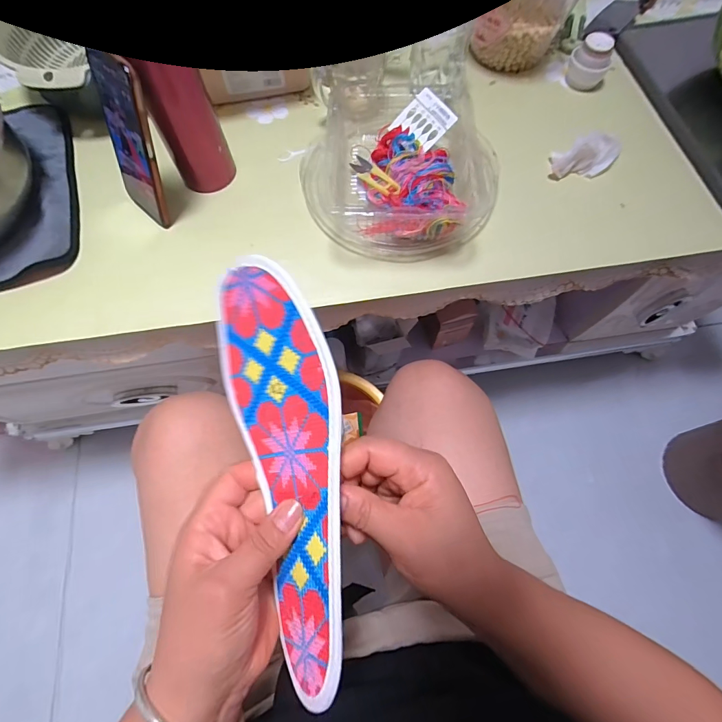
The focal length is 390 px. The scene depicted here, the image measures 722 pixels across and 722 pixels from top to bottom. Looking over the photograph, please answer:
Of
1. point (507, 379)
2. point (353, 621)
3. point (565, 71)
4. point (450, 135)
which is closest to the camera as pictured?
point (353, 621)

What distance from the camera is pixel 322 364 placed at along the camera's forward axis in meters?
0.22

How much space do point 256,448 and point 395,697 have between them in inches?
7.92

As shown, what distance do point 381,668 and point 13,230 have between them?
1.952 ft

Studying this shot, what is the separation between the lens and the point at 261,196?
487 mm

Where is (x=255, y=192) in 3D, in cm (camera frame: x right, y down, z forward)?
(-13.3, -21.3, 49.0)

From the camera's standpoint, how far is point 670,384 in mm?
916

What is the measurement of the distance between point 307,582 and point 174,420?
22.7cm

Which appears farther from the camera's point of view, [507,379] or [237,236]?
[507,379]

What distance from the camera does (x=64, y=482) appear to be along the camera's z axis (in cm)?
83.3

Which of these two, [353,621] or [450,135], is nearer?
[353,621]

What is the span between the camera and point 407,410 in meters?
0.48

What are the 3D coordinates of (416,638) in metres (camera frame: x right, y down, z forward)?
(0.047, 0.238, 0.333)

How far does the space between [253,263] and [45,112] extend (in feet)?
1.86

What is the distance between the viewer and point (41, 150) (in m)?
0.51

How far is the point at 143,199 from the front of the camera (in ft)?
1.61

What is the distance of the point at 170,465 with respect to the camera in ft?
1.19

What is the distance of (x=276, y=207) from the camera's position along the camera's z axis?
0.48 meters

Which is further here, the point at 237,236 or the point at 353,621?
the point at 237,236

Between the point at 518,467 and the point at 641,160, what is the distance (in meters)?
0.90

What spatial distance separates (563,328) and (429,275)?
0.48 meters

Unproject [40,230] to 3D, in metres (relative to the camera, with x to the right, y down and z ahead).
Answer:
(-0.371, -0.151, 0.450)

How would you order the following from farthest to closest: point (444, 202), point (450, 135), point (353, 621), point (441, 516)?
point (450, 135), point (444, 202), point (353, 621), point (441, 516)
